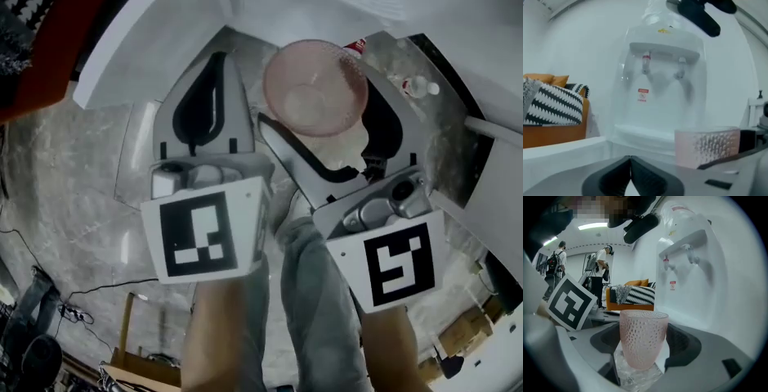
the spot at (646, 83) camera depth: 29.1 cm
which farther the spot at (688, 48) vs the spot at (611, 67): the spot at (611, 67)
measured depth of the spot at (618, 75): 26.9 cm
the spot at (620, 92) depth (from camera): 26.3 cm
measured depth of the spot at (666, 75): 29.5 cm
